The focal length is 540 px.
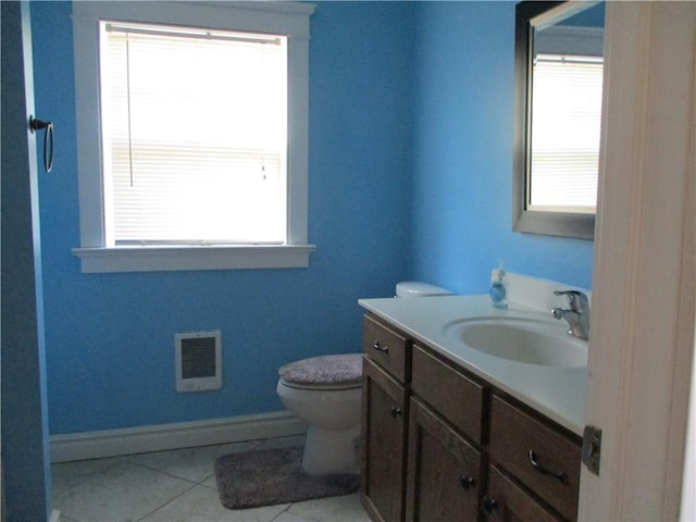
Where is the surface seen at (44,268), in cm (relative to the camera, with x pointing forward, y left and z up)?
(236, 133, -3)

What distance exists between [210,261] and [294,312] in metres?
0.48

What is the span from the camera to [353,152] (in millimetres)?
2699

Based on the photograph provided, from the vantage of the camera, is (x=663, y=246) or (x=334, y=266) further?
(x=334, y=266)

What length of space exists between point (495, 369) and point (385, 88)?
190 centimetres

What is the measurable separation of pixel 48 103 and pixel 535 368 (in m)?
2.20

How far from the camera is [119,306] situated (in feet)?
8.07

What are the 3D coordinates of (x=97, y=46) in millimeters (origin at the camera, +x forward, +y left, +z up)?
(2314, 1073, 920)

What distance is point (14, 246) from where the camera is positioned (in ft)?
5.32

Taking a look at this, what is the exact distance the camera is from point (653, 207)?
571 mm

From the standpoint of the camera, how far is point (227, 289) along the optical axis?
102 inches

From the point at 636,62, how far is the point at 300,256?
2.16 m

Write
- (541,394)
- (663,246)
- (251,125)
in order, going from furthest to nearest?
(251,125) > (541,394) > (663,246)

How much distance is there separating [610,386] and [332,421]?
1.70 metres

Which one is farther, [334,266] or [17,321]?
[334,266]

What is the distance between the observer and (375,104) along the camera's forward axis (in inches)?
106

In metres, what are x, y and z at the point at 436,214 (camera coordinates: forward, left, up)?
(2.51, -0.41, 0.21)

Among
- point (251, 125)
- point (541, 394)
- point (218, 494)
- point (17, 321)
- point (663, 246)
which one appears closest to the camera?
point (663, 246)

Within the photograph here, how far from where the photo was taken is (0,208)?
62.4 inches

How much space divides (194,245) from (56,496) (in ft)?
3.83

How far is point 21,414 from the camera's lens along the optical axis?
1680mm

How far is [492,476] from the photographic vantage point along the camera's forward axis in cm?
116
